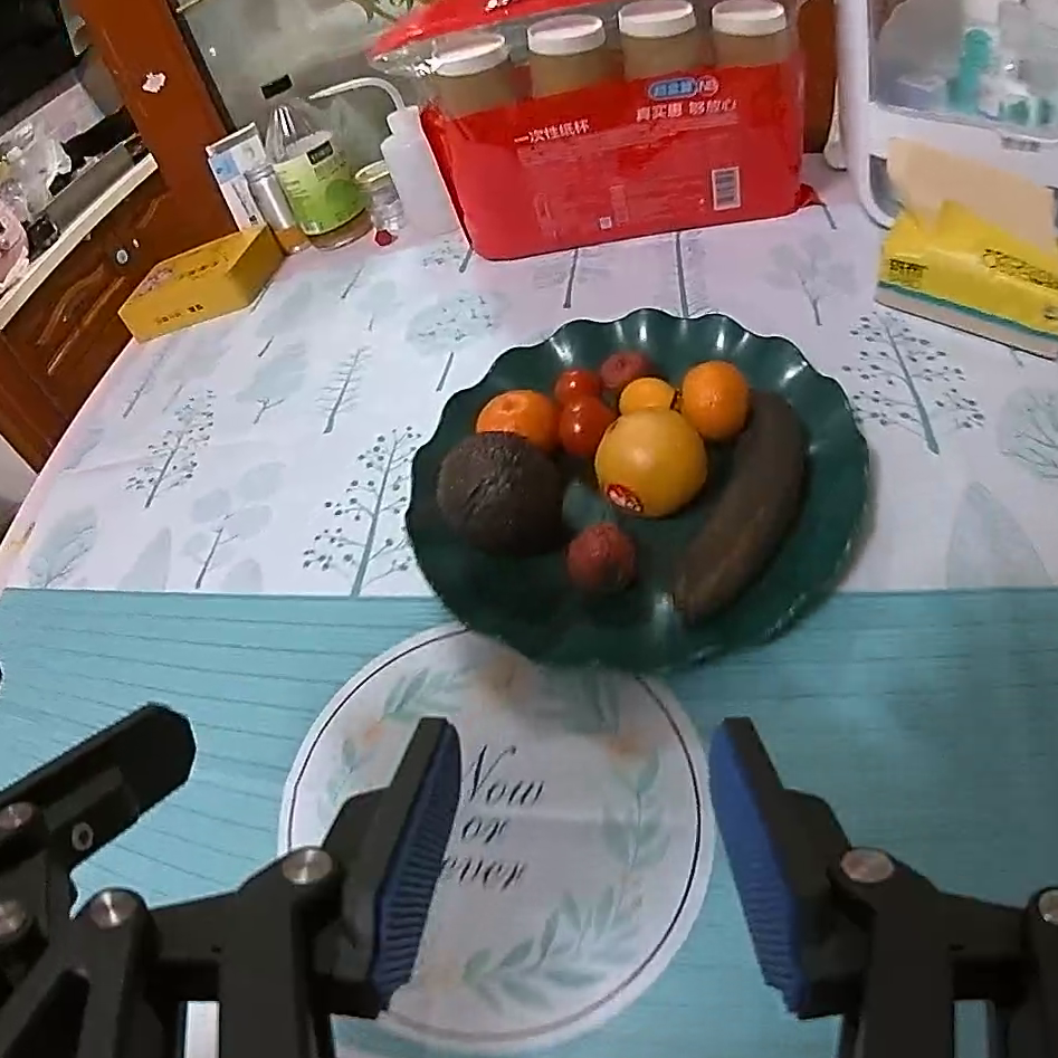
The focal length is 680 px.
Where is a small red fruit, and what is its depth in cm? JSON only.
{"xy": [599, 555], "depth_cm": 31.1}
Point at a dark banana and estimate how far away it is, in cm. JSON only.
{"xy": [744, 513], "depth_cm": 30.3}
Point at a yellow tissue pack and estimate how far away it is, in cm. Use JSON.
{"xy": [971, 278], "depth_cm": 36.0}
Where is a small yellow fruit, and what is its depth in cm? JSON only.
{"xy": [649, 396], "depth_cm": 35.7}
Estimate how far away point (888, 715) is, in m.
0.270
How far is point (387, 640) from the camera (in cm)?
34.4
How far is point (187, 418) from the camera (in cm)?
51.1
